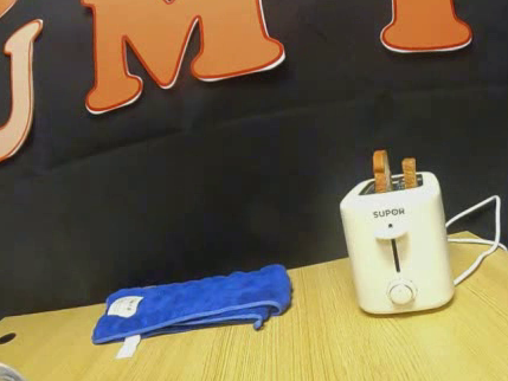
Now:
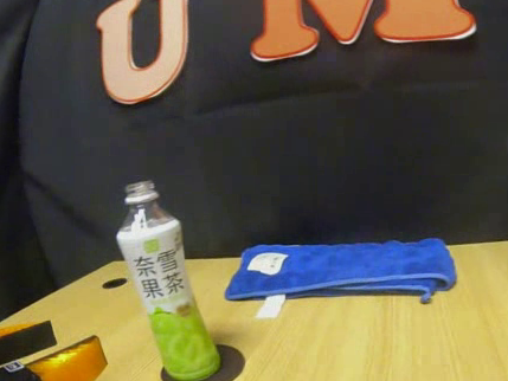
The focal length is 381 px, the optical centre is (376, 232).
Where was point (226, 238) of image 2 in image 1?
[94, 285]
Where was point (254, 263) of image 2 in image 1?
[114, 307]
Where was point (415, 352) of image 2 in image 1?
[240, 377]
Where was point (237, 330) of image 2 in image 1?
[100, 371]
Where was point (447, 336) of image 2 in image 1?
[271, 360]
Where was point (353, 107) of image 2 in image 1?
[179, 147]
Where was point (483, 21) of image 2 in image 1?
[295, 47]
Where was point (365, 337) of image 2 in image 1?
[201, 368]
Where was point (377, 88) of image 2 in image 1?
[198, 126]
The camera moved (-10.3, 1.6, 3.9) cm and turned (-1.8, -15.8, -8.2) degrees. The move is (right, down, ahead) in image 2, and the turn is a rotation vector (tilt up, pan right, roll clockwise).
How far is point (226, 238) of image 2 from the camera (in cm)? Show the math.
Match in image 1: (94, 285)
Lens distortion: too large to triangulate
Depth by eye ≈ 71.2 cm
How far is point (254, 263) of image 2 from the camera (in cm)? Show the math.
Match in image 1: (114, 307)
Lens distortion: too large to triangulate
Depth by eye ≈ 59.9 cm
